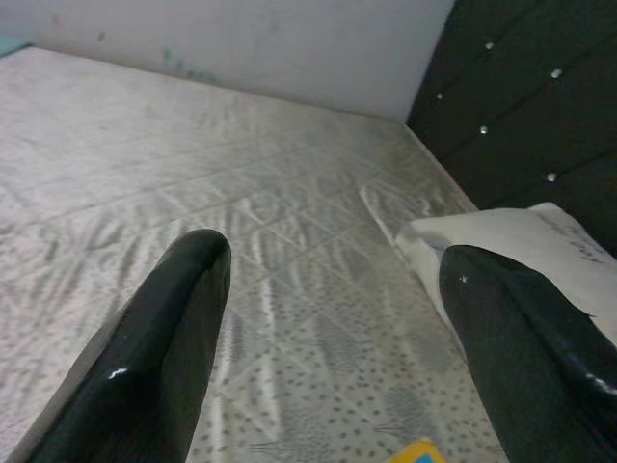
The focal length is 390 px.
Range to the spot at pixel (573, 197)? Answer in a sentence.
The estimated depth of the spot at pixel (573, 197) from the camera is 78.1 cm.
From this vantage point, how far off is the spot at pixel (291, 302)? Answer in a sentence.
The camera sees the spot at pixel (291, 302) at a depth of 59.7 cm.
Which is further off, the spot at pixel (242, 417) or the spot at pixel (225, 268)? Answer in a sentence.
Of the pair the spot at pixel (242, 417) and the spot at pixel (225, 268), the one farther out is the spot at pixel (242, 417).
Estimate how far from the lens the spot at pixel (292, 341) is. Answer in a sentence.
The spot at pixel (292, 341) sits 53.9 cm from the camera.
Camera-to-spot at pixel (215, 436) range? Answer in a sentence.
The spot at pixel (215, 436) has a depth from the camera of 41.6 cm.
